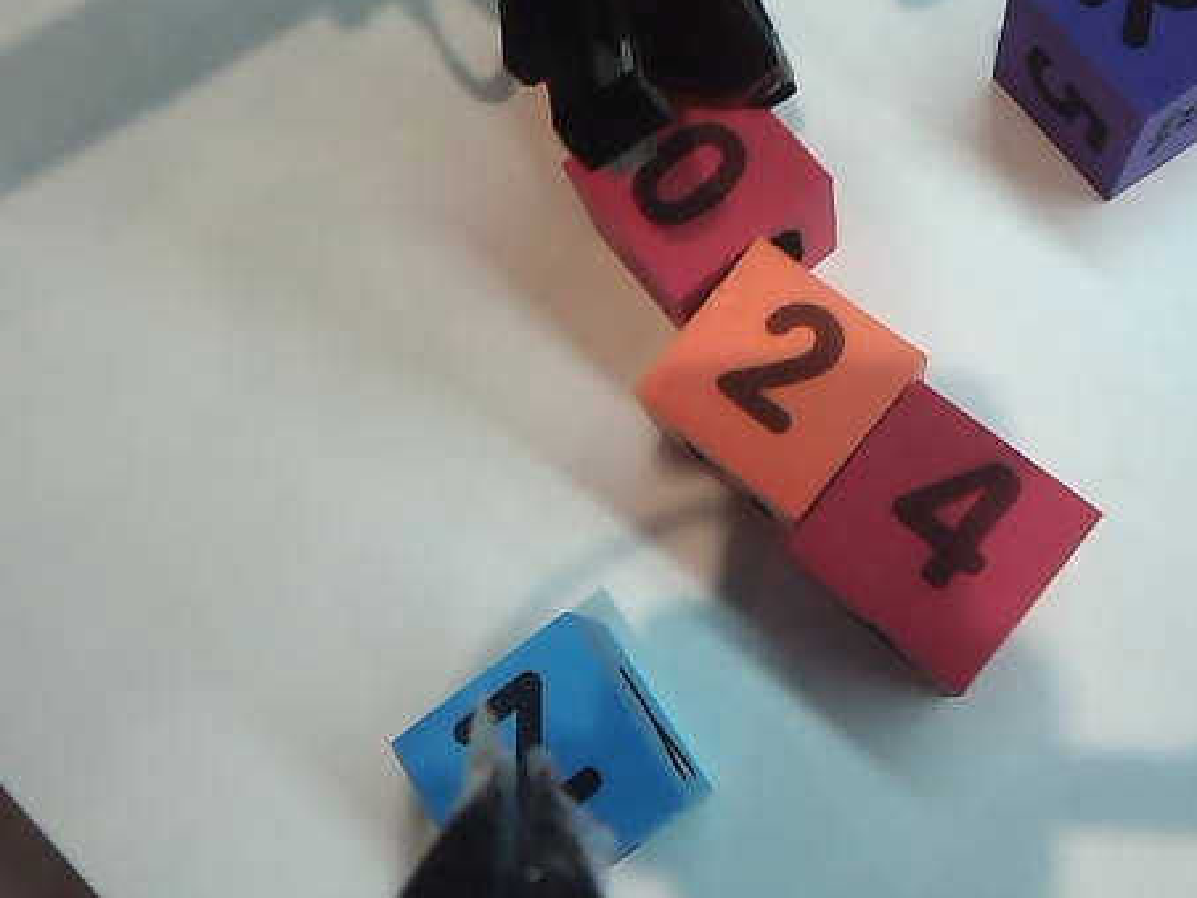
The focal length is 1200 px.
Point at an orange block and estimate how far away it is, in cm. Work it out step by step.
Position in the image: (777, 382)
Endpoints: (713, 462), (844, 299)
Span in the image = √((844 − 713)² + (462 − 299)²) = 209 px
Actual span ≈ 5.0 cm
Depth = focal length × actual span / span in the image = 1200 × 5.0 / 209 = 28.7 cm
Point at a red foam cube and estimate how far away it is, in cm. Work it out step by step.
Position in the image: (941, 531)
Endpoints: (845, 464), (1029, 607)
Span in the image = √((1029 − 845)² + (607 − 464)²) = 233 px
Actual span ≈ 5.0 cm
Depth = focal length × actual span / span in the image = 1200 × 5.0 / 233 = 25.8 cm
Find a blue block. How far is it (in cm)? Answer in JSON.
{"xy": [570, 687], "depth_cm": 27.4}
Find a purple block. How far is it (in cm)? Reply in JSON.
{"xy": [1158, 19], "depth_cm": 29.6}
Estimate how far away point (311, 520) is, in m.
0.350
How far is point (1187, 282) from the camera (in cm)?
32.6
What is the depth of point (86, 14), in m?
0.420
